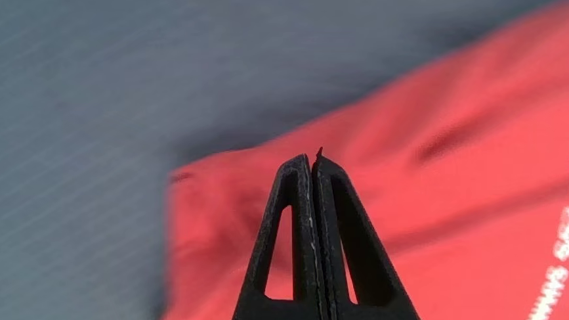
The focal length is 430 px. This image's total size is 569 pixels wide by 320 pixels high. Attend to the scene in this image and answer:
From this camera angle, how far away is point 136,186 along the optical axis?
18.9 centimetres

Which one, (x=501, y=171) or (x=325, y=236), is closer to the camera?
(x=325, y=236)

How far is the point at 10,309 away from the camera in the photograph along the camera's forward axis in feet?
0.647

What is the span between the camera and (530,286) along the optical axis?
234 millimetres

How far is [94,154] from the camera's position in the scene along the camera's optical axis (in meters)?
0.185

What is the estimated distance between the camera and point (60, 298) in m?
0.195

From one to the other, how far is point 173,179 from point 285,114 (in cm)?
5.8

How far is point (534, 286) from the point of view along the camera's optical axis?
0.769 feet

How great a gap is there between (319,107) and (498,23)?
9.6 cm

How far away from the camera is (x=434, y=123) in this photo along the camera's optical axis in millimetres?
200

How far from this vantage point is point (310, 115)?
0.649 ft

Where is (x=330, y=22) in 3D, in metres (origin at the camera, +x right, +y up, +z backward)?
(0.021, 0.062, -0.199)

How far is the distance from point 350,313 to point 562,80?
19.5cm

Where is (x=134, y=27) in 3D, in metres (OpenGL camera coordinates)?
(-0.065, 0.056, -0.184)

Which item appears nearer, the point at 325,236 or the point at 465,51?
the point at 325,236

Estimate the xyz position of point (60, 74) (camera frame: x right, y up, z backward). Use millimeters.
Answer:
(-96, 36, -180)

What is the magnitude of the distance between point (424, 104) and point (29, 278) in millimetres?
201

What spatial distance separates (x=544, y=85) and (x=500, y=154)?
39mm

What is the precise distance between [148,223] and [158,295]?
36mm

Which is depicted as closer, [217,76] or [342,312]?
[342,312]

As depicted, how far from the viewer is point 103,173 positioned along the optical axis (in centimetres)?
18.7
